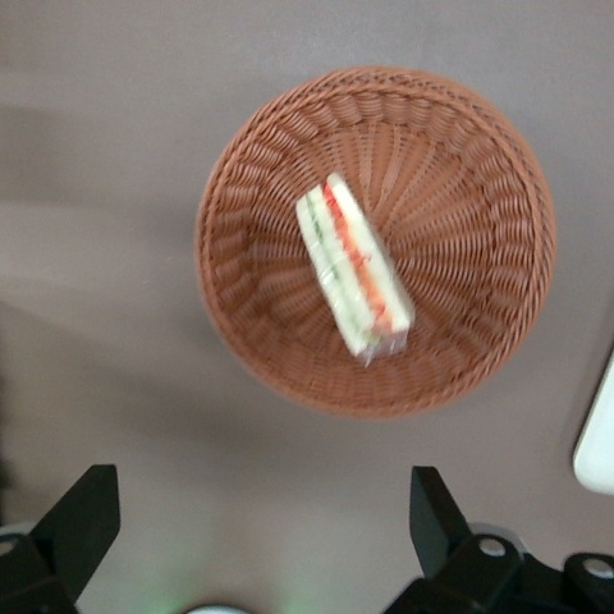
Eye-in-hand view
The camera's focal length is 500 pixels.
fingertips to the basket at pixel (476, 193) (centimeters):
33.9
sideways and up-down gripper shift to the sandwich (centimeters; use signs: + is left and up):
(-4.9, 5.0)
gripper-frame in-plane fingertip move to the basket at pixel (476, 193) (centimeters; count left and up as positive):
(-15.9, 11.0)
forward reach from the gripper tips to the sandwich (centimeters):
21.7
